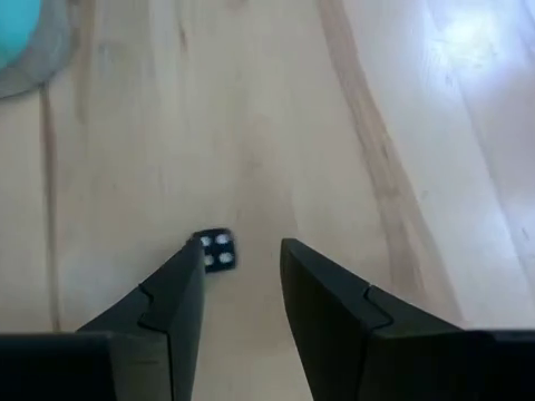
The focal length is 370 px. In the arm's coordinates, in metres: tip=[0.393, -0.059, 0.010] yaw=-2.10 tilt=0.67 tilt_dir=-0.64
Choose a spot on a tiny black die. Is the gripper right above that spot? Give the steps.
Tiny black die: at (217, 253)
Where the gripper would land: (239, 270)
Error right in the image ≈ -0.009 m
Error up in the image ≈ 0.004 m
Image right, in the arm's axes = (cos(yaw), sin(yaw)) = (cos(-2.10), sin(-2.10)) = (-0.505, -0.863)
Image up, in the arm's axes = (-sin(yaw), cos(yaw)) = (0.863, -0.505)
Move = error right × image right + error up × image up = -0.009 × (-0.505, -0.863) + 0.004 × (0.863, -0.505) = (0.008, 0.006) m
New position = tip + move = (0.393, -0.059) + (0.008, 0.006) = (0.401, -0.053) m
Distance to move = √(0.008² + 0.006²) = 0.010 m
Lined up (within 0.02 m)? 0.010 < 0.02, so yes
